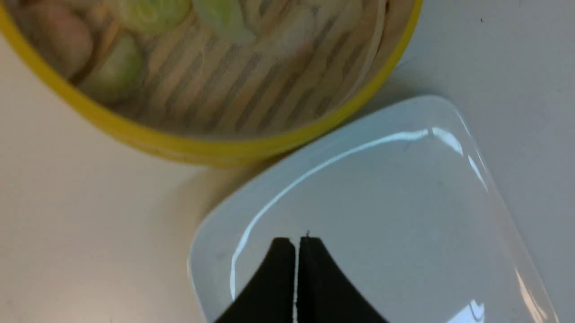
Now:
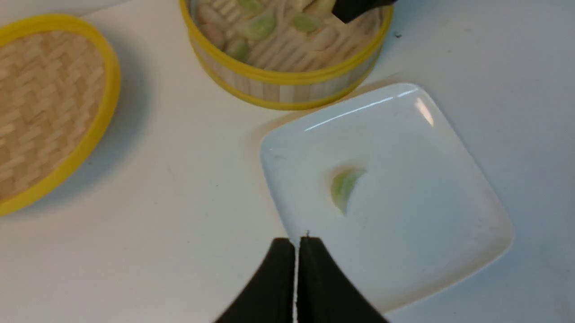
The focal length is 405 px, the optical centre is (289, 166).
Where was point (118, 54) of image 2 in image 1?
out of view
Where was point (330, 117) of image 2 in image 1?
[307, 170]
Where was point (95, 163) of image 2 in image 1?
out of view
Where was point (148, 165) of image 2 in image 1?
out of view
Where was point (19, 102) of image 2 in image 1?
out of view
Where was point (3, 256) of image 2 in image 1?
out of view
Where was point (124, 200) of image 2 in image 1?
out of view
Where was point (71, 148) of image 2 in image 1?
out of view
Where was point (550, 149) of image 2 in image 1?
out of view
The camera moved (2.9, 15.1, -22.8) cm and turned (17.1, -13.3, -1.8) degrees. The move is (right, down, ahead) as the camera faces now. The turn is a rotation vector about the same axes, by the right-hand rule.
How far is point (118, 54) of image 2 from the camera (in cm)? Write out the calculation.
In image 1: out of view, so can't triangulate
Depth by eye: about 52.8 cm
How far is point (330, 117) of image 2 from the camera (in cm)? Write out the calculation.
In image 1: (307, 170)
Lens distortion: small
Corrected for the turn = (307, 170) rotated by (-17.1, 13.3, 1.8) degrees = (406, 300)
Shift in y = 300 - 117 = 183 px
Pixels from centre = 300 - 166 = 134 px
Depth = (focal length * move down - pixels from centre * move ahead) / shift = (405 * 15.1 - 134 * (-22.8)) / 183 = (6115.5 - (-3055.2)) / 183 = 9170.7 / 183 = 50.1 cm
